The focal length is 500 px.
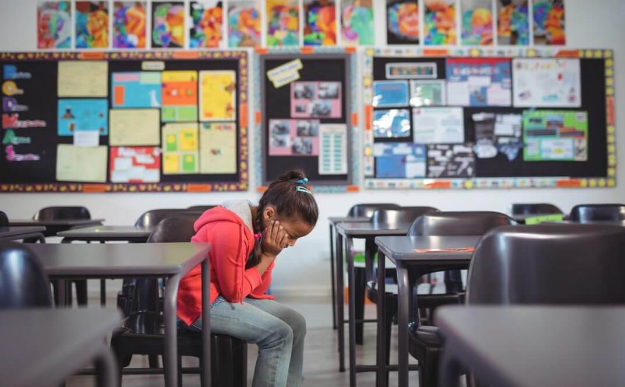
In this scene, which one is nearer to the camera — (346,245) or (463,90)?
(346,245)

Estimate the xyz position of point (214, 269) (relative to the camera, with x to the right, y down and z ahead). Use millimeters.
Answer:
(-295, 227, 1506)

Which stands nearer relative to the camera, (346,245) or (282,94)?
(346,245)

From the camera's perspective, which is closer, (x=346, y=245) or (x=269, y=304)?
(x=269, y=304)

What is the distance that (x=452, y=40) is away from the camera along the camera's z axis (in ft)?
13.8

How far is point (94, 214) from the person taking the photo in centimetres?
416

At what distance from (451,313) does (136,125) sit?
3956 millimetres

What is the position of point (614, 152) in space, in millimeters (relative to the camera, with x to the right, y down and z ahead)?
(2527, -343, 4207)

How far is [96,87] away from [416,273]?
11.5 ft

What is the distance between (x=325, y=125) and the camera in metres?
4.16

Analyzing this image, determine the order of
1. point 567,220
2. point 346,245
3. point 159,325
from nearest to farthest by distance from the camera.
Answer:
point 159,325, point 346,245, point 567,220

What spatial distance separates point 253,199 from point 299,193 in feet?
8.43

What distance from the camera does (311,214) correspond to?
160 cm

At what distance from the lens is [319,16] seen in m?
4.15

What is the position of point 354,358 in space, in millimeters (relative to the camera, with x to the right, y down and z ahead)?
(167, 654, 2000)

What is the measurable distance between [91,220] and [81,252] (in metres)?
2.11

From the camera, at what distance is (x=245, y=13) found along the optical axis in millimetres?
4137

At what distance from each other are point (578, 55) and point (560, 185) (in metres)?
1.09

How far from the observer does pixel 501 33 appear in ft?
13.8

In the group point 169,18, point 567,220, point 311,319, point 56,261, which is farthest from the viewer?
point 169,18

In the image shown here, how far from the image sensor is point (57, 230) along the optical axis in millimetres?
2984

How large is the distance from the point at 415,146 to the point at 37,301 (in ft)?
12.1

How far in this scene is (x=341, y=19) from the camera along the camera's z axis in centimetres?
416
